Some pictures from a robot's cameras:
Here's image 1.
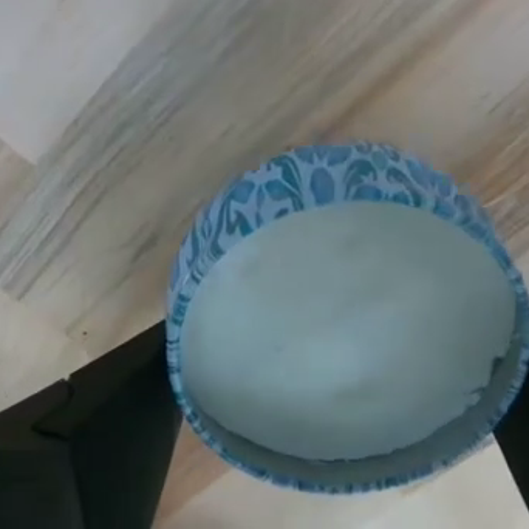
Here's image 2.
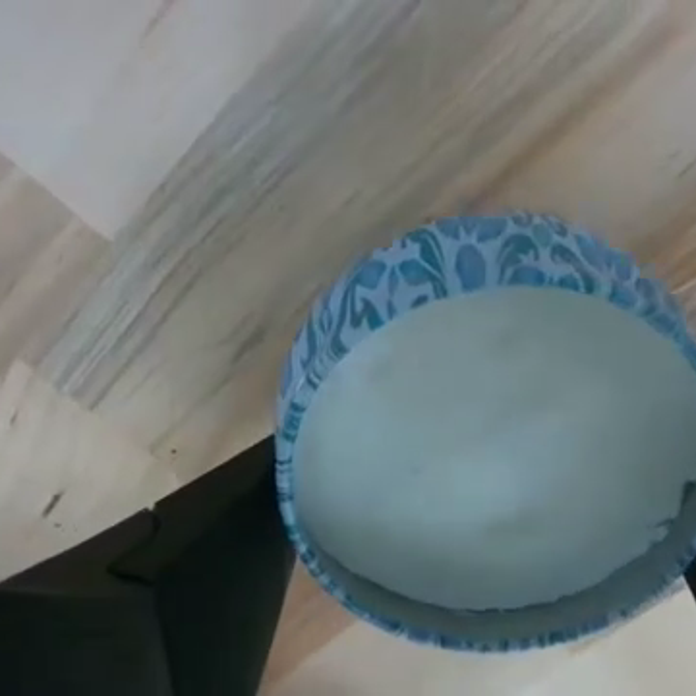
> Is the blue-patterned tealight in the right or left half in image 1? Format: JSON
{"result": "right"}
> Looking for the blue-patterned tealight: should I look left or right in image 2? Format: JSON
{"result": "right"}
